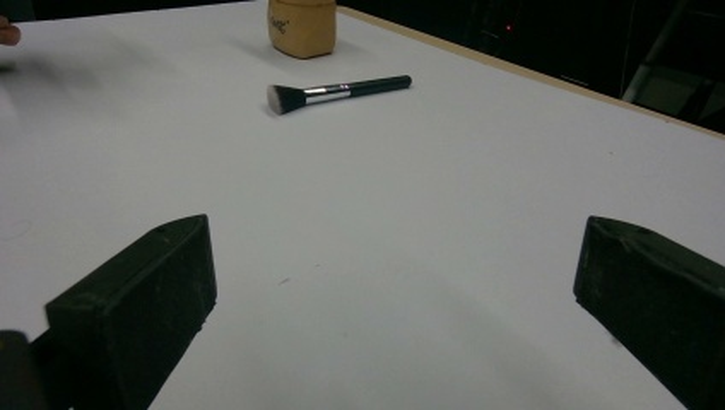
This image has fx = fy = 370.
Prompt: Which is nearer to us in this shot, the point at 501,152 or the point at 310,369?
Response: point at 310,369

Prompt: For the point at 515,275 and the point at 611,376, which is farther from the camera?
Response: point at 515,275

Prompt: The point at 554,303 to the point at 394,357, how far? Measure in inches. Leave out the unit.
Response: 3.5

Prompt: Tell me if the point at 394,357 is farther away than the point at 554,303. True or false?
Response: False

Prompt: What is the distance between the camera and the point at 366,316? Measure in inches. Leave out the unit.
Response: 6.8

